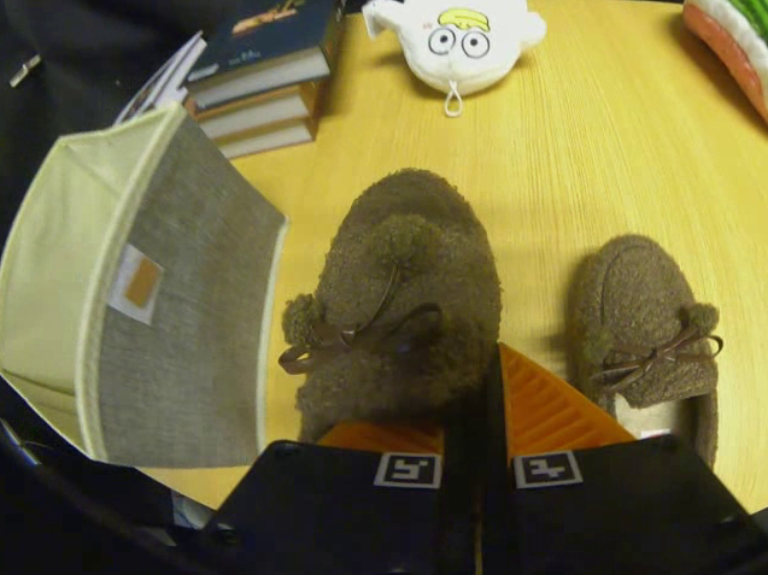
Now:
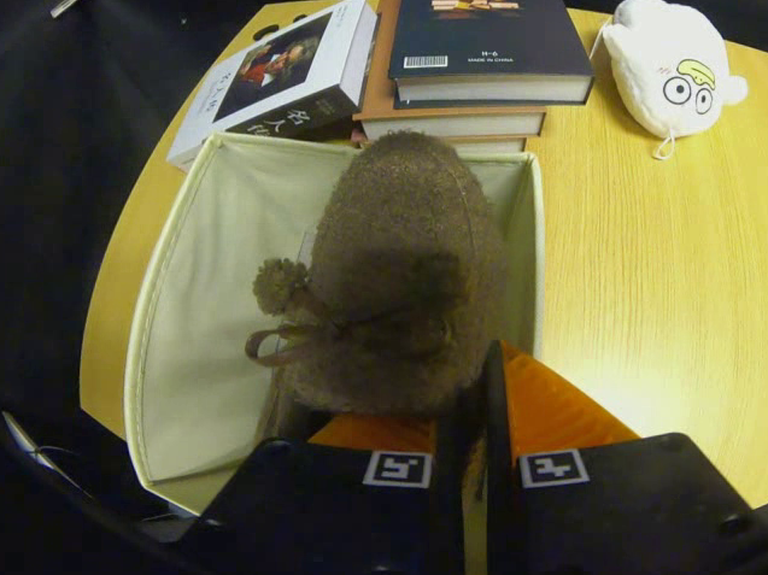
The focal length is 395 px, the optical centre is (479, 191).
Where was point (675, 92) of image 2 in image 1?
[440, 42]
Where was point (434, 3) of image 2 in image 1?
[236, 26]
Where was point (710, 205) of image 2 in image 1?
[513, 153]
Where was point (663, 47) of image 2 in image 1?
[428, 7]
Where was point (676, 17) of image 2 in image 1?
out of view
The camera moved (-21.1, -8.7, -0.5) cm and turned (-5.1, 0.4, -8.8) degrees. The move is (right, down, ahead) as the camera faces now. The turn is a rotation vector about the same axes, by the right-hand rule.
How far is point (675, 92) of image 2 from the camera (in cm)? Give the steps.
Match in image 1: (440, 42)
Lens distortion: too large to triangulate
Estimated depth: about 35.7 cm
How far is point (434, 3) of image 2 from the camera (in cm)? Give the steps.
Match in image 1: (236, 26)
Lens distortion: too large to triangulate
Estimated depth: about 35.7 cm
